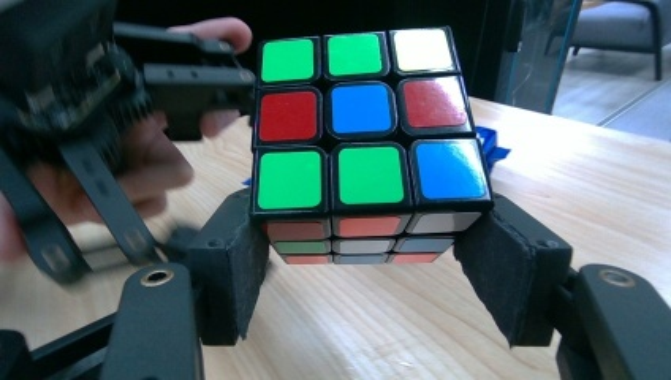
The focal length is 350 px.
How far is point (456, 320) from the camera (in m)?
0.20
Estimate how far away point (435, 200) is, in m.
0.08
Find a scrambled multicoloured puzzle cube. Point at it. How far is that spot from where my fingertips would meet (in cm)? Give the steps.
Where the fingertips would meet: pixel (361, 209), depth: about 11.2 cm
Scrambled multicoloured puzzle cube: pixel (371, 187), depth: about 8.0 cm
Ahead = object depth - fingertip depth = 8.0 - 11.2 = -3.2 cm
Right of the fingertips: about 0.0 cm
Down from the fingertips: about -0.7 cm
Straight-line distance = sqrt(ahead^2 + right^2 + down^2) = sqrt((-3.2)^2 + 0.0^2 + (-0.7)^2) = 3.3 cm
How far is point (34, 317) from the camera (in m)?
0.23
